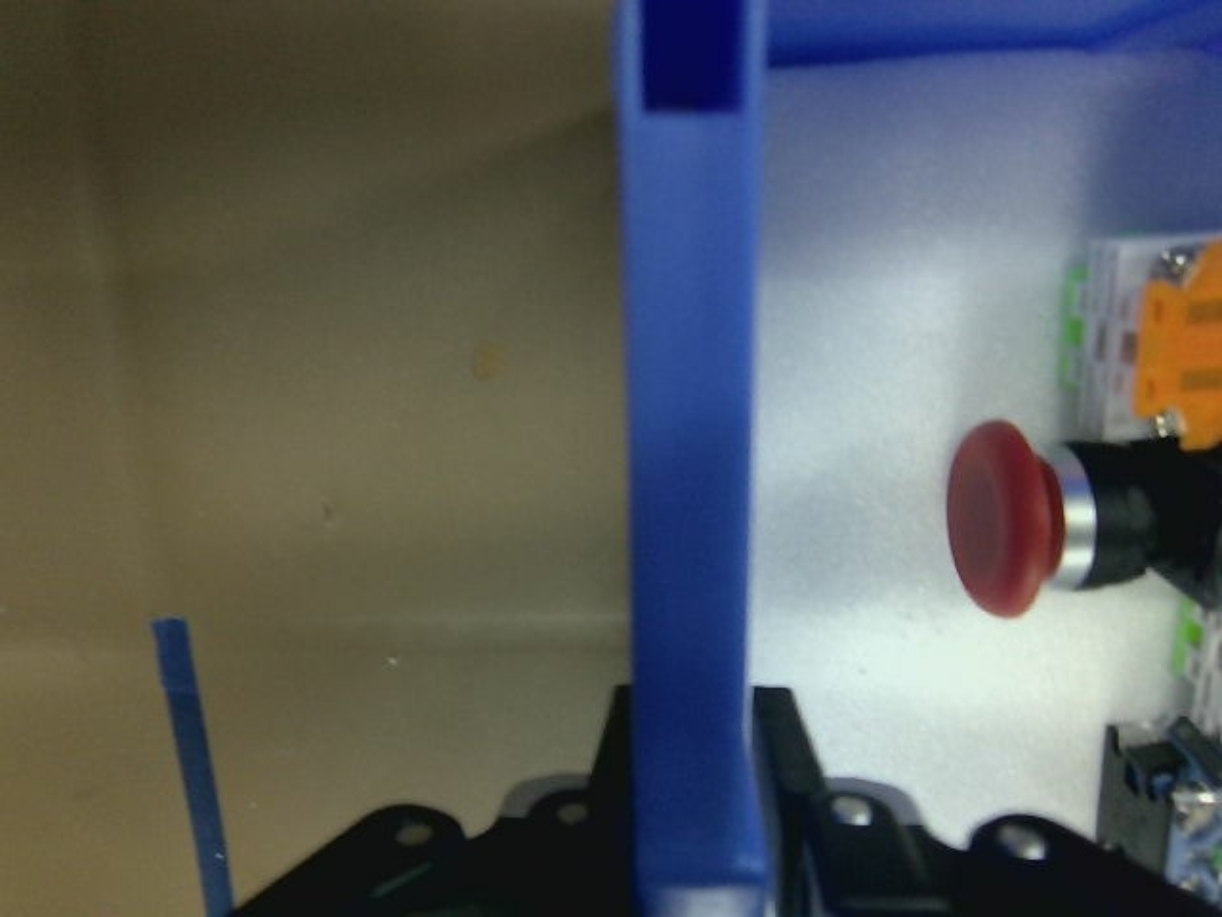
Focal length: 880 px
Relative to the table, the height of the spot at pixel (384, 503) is 0.000 m.
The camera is 0.215 m above the table.
